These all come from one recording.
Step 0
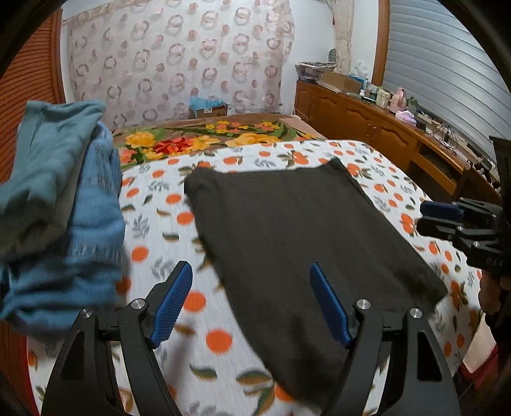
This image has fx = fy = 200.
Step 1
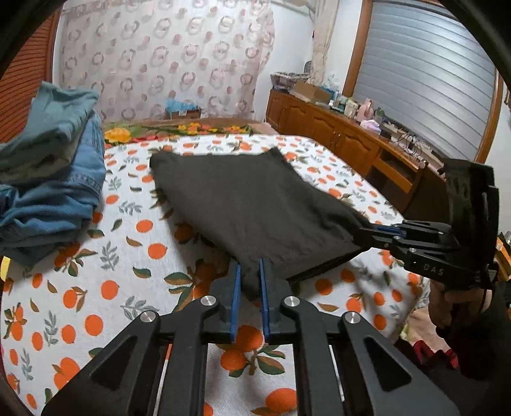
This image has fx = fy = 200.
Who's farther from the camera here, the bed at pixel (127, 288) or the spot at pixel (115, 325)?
bed at pixel (127, 288)
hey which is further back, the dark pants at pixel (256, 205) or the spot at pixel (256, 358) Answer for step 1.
dark pants at pixel (256, 205)
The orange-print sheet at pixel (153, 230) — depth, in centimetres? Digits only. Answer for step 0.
20.1
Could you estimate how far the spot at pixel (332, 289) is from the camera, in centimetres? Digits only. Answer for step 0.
8.4
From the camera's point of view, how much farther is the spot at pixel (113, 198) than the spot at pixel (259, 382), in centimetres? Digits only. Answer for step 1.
11.3
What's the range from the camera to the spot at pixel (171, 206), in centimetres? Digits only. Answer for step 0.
22.7
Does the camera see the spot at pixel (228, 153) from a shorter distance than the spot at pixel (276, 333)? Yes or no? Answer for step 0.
no
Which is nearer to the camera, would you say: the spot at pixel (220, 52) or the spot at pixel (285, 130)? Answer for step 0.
spot at pixel (285, 130)
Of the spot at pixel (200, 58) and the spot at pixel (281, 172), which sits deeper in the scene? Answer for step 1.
spot at pixel (200, 58)
